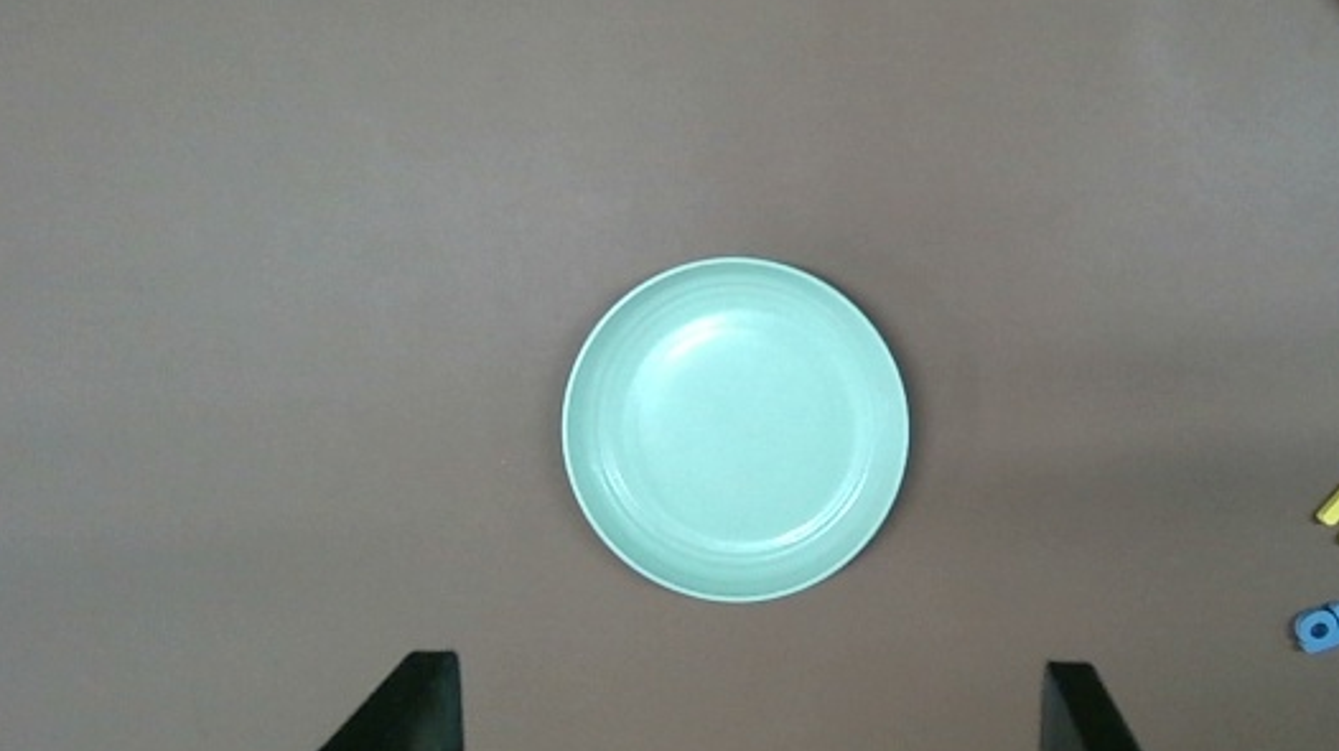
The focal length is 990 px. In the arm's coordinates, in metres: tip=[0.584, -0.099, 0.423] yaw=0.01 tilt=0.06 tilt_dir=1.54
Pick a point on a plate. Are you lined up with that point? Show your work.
Plate: pixel (736, 408)
Spot straight below the gripper: (798, 425)
Error right in the picture ≈ -0.036 m
Error up in the picture ≈ 0.011 m
Picture right, in the arm's axes = (cos(yaw), sin(yaw)) = (cos(0.01), sin(0.01)) = (1.000, 0.010)
Picture up, in the arm's axes = (-sin(yaw), cos(yaw)) = (-0.010, 1.000)
Move = error right × picture right + error up × picture up = -0.036 × (1.000, 0.010) + 0.011 × (-0.010, 1.000) = (-0.036, 0.011) m
Goal = tip + move = (0.584, -0.099) + (-0.036, 0.011) = (0.548, -0.088) m
Length of the move = √((-0.036)² + 0.011²) = 0.038 m
Lined up (within 0.02 m)? 0.038 ≥ 0.02, so no
